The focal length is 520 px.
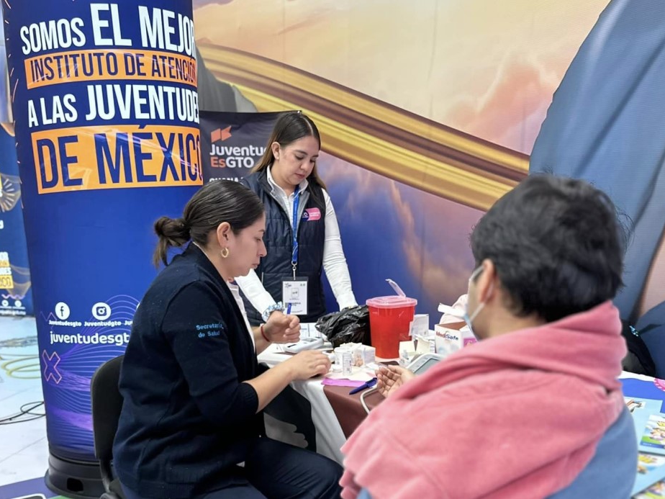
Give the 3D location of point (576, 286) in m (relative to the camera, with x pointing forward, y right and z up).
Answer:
(0.69, 0.32, -0.05)

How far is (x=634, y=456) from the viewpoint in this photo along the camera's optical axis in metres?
0.77

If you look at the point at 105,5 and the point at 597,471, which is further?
the point at 105,5

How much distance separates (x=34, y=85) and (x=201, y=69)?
7.34 ft

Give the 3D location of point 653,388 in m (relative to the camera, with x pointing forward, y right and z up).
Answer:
(1.57, 0.97, -0.42)

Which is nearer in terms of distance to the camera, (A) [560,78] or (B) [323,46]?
(A) [560,78]

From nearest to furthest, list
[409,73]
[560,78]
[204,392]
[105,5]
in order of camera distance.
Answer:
[204,392] → [105,5] → [560,78] → [409,73]

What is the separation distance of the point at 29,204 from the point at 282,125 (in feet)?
3.90

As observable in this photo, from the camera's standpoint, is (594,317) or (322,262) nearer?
(594,317)

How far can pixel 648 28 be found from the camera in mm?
2211

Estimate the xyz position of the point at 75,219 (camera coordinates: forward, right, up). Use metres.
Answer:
(2.24, -1.12, 0.13)

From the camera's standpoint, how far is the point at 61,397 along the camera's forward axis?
2.42 metres

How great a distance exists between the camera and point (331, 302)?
3.74m

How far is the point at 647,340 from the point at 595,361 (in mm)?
2007

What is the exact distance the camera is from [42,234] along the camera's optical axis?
2286 millimetres

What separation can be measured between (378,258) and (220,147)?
4.68ft

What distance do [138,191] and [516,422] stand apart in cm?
203

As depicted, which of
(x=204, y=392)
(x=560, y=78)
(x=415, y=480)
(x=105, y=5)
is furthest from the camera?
(x=560, y=78)

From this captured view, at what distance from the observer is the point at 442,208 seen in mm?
3122

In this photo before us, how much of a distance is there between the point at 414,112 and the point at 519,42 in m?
0.72

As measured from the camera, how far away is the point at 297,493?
1496mm

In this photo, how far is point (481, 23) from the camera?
2779mm

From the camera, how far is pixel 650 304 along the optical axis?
2.34 m
